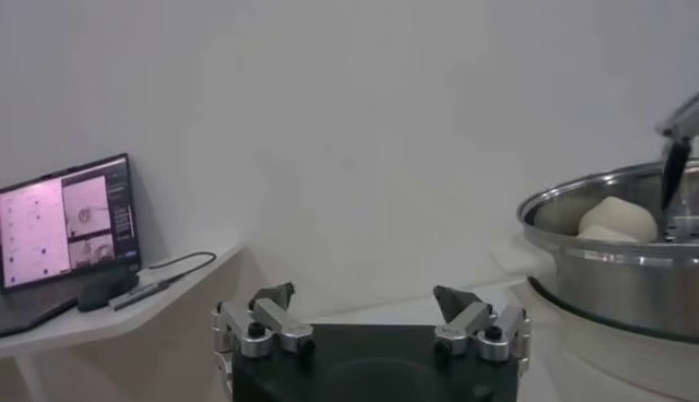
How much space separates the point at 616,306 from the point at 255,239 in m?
0.66

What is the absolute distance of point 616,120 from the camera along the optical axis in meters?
0.64

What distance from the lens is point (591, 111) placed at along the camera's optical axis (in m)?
0.65

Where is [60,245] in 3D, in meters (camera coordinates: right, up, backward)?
(-0.663, -0.088, -0.819)

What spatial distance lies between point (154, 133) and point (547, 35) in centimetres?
81.8

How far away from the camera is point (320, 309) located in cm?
79.0

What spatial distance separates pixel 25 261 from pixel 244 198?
1.807 ft

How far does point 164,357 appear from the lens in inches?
34.48

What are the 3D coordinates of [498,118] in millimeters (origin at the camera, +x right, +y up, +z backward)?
(281, 166, -676)

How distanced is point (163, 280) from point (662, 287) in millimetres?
619

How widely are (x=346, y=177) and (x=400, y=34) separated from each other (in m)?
0.29

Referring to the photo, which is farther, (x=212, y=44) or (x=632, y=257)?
(x=212, y=44)

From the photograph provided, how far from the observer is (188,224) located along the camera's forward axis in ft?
2.67

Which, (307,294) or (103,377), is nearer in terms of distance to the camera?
(307,294)

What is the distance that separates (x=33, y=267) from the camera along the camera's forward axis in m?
0.83

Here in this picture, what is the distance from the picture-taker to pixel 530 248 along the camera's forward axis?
1.172 feet

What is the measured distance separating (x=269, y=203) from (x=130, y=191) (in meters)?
0.32

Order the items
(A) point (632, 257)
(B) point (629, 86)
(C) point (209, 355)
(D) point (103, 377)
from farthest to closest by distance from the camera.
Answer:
(D) point (103, 377), (C) point (209, 355), (B) point (629, 86), (A) point (632, 257)

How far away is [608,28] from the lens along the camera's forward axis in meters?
0.62

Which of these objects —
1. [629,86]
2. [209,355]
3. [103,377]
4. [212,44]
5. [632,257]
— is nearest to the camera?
[632,257]

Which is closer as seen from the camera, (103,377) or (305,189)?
(305,189)

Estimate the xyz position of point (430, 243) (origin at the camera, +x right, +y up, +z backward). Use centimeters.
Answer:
(16.5, -7.3, -73.2)

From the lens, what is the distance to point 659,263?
25.0 cm
